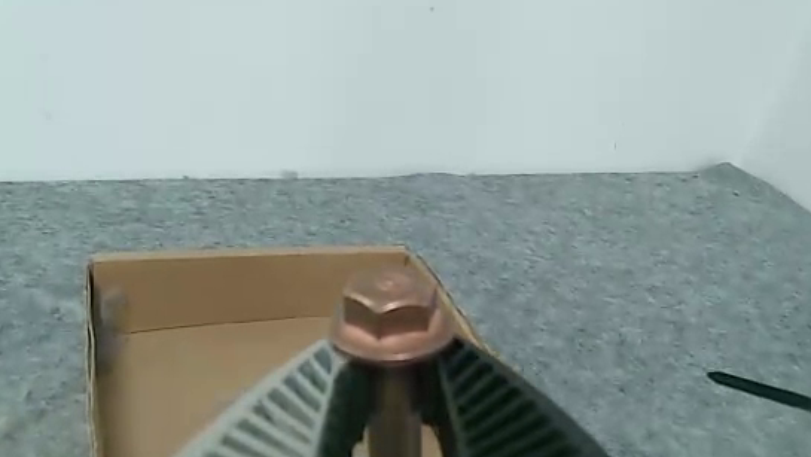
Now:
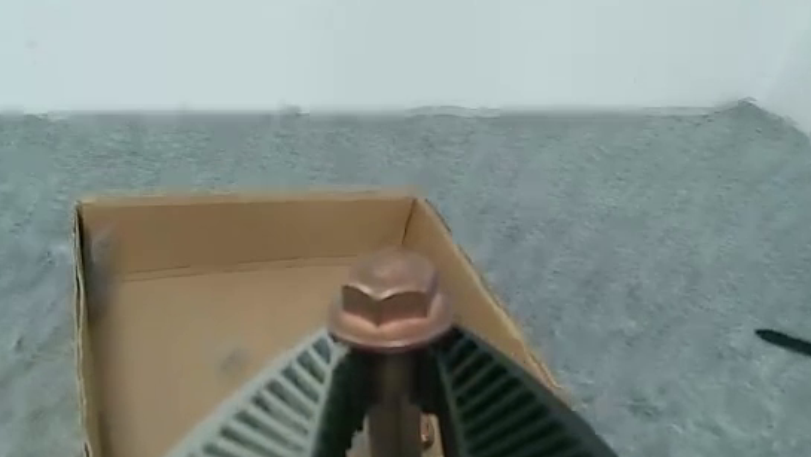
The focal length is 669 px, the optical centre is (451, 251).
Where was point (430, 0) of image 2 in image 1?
[422, 74]
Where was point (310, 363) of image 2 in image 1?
on the gripper
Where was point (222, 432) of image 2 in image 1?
on the gripper
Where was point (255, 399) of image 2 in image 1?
on the gripper
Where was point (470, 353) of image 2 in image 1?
on the gripper
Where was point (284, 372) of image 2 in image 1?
on the gripper
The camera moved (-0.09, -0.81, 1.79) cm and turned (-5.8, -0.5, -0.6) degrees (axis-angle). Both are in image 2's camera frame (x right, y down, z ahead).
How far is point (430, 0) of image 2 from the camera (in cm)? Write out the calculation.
Same point in image 1: (422, 74)
Lens distortion: small
Corrected for the turn = (422, 74) rotated by (5.8, 0.5, 0.6) degrees = (429, -1)
Disparity in x = 429 - 430 = -1 px, too small to triangulate
Depth ≈ 53.2 cm
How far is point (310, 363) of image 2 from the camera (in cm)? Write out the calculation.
Same point in image 1: it moves with the camera, so can't triangulate
Depth ≈ 11.0 cm
